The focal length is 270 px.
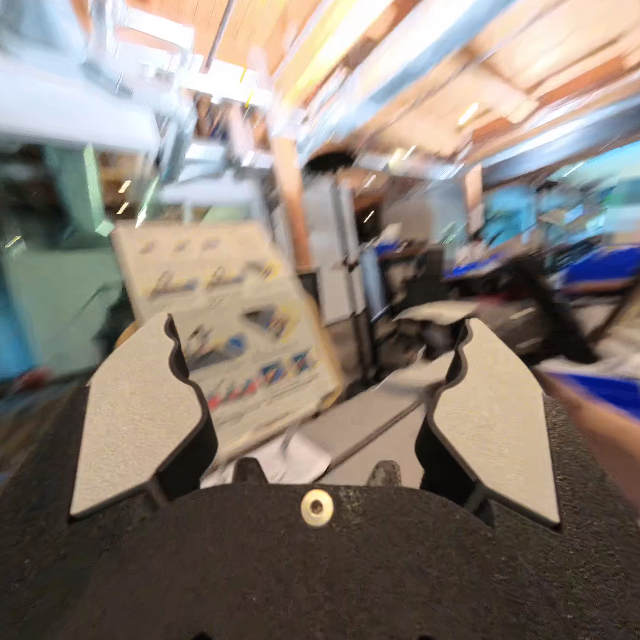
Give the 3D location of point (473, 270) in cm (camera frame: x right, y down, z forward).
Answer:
(247.5, -80.2, 432.0)

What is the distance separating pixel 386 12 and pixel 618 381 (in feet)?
10.542

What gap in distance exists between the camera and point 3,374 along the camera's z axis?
15.717 ft

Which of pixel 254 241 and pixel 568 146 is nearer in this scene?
pixel 254 241

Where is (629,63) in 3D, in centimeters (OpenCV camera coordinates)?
(425.9, -353.5, 369.5)

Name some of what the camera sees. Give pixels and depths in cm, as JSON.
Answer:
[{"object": "grey table", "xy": [360, 433], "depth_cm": 60.9}, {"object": "instruction board", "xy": [242, 329], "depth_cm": 47.0}]

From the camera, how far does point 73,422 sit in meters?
0.068

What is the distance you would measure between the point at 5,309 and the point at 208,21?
571.6cm

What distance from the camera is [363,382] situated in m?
2.426

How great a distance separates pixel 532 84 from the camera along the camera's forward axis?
4233 millimetres

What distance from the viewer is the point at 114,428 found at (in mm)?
67

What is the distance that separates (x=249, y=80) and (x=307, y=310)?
10.377ft

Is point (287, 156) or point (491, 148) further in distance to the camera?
point (491, 148)

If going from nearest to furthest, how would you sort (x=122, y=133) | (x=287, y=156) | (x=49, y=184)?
(x=122, y=133), (x=287, y=156), (x=49, y=184)

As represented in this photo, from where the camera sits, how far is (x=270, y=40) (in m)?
2.689

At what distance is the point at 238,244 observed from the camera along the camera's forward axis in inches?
22.37

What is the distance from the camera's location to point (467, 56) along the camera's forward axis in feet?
10.154

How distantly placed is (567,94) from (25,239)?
9412mm
